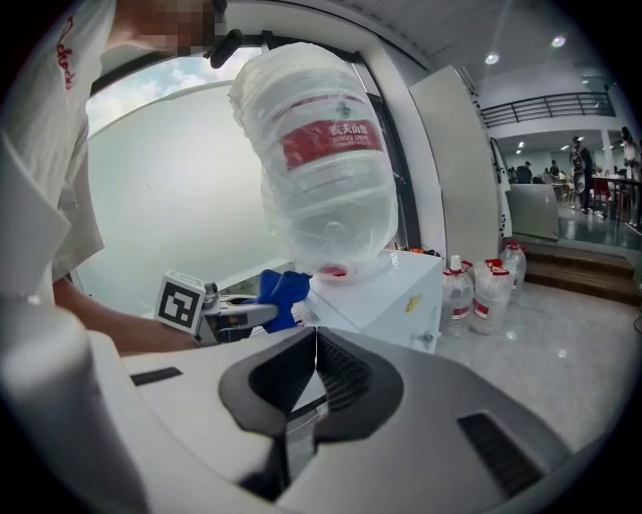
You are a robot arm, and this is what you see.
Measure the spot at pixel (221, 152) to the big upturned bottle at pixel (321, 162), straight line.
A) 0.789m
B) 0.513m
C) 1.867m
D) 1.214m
A)
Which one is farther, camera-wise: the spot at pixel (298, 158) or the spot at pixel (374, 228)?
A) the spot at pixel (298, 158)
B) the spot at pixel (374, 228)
B)
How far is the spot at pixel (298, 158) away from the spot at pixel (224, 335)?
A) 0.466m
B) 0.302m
B)
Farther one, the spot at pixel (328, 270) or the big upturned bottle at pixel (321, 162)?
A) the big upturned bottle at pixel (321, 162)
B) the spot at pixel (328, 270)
B)
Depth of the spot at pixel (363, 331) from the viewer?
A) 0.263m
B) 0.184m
B)
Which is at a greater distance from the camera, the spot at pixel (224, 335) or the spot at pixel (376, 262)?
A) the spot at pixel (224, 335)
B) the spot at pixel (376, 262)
B)
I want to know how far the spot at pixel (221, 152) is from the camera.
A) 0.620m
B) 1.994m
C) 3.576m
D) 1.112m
A)
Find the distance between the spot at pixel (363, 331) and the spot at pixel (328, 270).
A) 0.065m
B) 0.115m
B)
